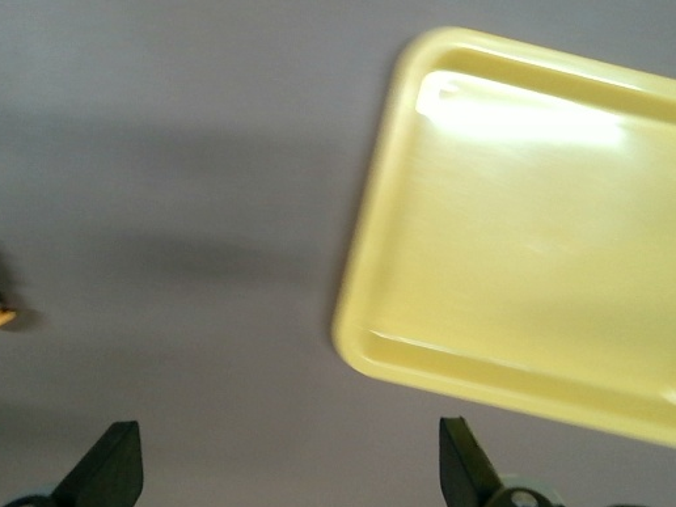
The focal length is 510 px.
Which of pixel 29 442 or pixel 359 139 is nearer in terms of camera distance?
pixel 359 139

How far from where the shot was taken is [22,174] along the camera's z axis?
15.52 inches

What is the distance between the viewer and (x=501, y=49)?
0.342 metres

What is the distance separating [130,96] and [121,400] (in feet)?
0.850

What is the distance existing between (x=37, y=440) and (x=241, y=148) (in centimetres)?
32.8

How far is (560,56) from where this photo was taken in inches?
13.59

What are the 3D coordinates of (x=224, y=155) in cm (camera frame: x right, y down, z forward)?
(-8.8, -7.6, 38.8)

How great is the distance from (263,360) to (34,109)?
0.270m

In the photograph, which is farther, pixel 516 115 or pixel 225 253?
pixel 225 253

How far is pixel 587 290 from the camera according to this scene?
0.410 m

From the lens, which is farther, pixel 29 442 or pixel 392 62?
pixel 29 442

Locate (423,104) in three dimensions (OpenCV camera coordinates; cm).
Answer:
(6.4, -11.1, 37.6)

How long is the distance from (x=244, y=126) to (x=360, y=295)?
15.6 centimetres

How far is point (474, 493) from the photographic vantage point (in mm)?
115

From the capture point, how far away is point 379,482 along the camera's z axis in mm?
456

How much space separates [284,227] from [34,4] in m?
0.249

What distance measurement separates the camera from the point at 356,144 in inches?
15.12

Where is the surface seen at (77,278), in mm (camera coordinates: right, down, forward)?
(-217, 21, 415)

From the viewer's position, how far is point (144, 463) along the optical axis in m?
0.457

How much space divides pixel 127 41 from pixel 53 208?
146 mm

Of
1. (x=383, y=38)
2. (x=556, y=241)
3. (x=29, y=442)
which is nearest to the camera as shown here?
(x=383, y=38)

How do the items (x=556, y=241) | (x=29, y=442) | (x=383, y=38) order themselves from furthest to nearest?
(x=29, y=442) > (x=556, y=241) > (x=383, y=38)

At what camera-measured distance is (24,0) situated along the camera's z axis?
362mm
